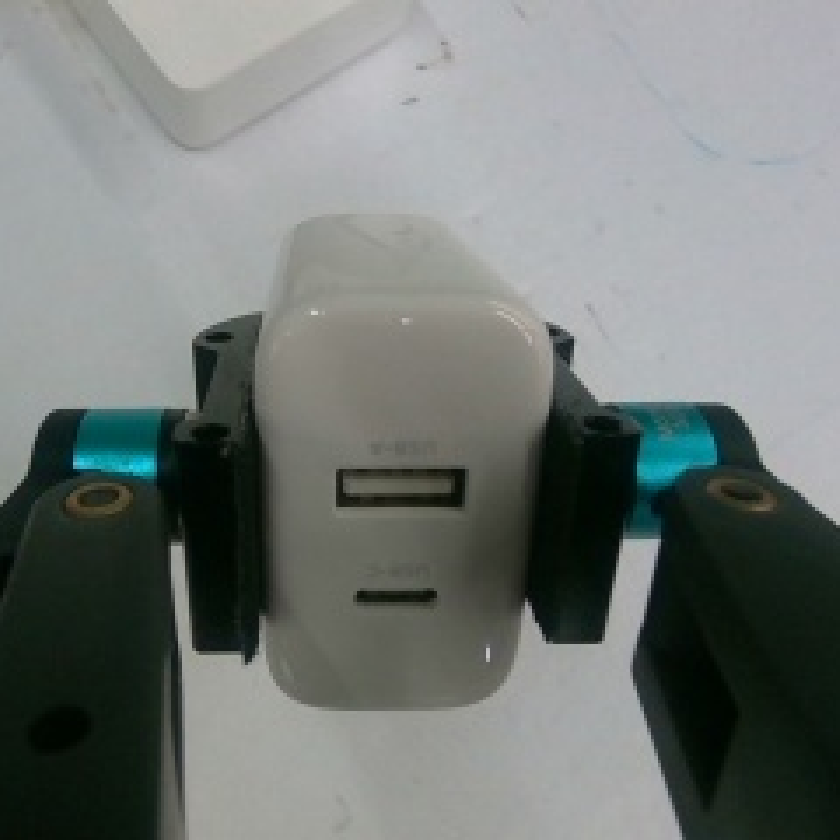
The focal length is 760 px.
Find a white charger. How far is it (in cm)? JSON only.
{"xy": [404, 344], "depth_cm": 8.2}
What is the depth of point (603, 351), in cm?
22.8
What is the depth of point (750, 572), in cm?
6.5
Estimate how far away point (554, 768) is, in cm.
20.5
